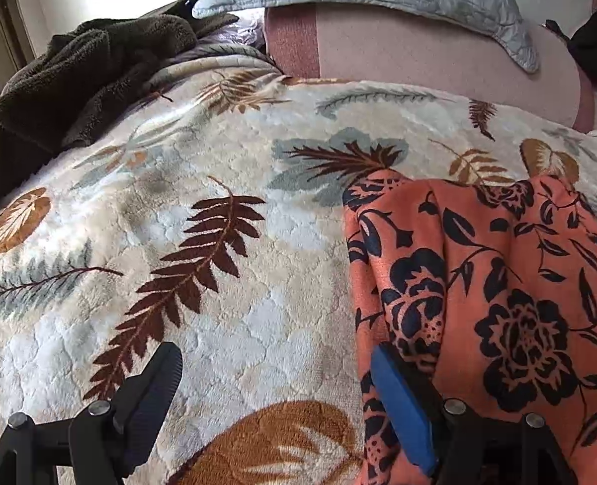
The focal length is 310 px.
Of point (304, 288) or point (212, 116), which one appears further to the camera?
point (212, 116)

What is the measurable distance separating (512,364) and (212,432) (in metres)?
0.163

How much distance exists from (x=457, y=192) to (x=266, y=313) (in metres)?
0.152

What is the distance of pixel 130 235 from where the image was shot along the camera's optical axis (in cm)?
22.6

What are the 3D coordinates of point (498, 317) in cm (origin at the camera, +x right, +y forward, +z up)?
(10.2, 12.7, -3.5)

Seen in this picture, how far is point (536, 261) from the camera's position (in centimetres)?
15.7

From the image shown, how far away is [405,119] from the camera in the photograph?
0.371 meters

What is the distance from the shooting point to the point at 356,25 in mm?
445

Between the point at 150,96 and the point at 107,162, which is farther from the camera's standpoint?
the point at 150,96

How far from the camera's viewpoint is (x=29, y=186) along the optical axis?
309 mm

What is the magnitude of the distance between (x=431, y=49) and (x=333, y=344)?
554mm

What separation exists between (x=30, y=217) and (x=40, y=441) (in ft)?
1.115

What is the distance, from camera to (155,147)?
1.032 feet

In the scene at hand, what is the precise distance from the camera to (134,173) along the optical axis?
27.7 centimetres

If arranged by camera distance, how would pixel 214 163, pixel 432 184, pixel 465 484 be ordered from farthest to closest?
pixel 214 163 → pixel 432 184 → pixel 465 484

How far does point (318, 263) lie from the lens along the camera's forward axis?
22.0cm

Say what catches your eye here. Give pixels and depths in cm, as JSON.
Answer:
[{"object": "leaf-patterned bedspread", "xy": [176, 222], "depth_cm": 24.2}, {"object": "dark brown fleece blanket", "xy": [77, 78], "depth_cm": 32.9}]

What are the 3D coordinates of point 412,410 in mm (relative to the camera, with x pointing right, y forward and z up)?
(34, 75, -48)
